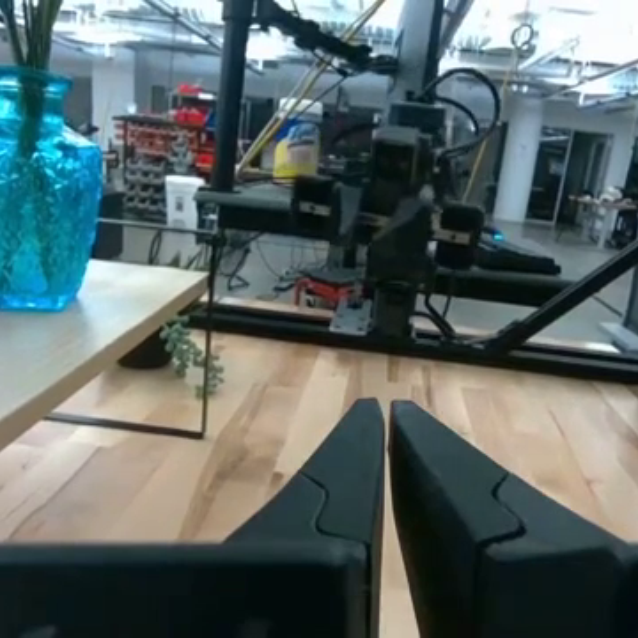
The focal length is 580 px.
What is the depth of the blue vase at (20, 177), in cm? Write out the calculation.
True size ≈ 12.8 cm
Endpoints: (20, 68), (20, 309)
Size in pixels = 309 − 68 = 241 px
Distance = focal length × true size / size in pixels = 580 × 12.8 / 241 = 30.8 cm
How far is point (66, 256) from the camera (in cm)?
31.8
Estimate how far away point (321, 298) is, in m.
0.854
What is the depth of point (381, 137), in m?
0.543
